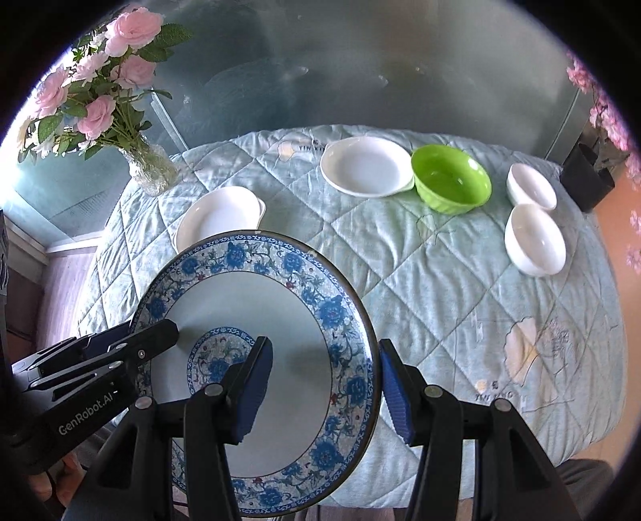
The camera sees the point at (x=201, y=275) at a depth of sixteen centimetres.
The camera is separated from the point at (x=136, y=322) by fourteen centimetres.
The depth of the point at (x=152, y=198) is forty-two centimetres.
